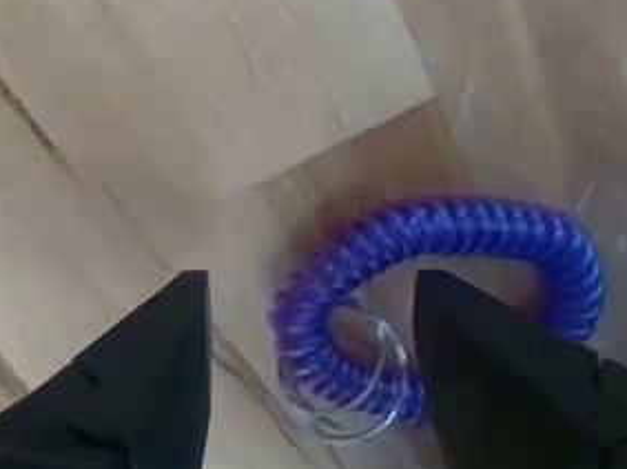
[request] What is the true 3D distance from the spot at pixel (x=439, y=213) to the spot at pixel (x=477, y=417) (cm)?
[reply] approx 3.8 cm
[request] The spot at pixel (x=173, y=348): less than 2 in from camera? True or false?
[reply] False.
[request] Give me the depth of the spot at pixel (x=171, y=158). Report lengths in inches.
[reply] 4.4 in or so.
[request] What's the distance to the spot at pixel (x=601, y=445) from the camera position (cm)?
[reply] The spot at pixel (x=601, y=445) sits about 6.4 cm away.
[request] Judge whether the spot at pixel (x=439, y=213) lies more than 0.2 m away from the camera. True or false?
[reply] False.
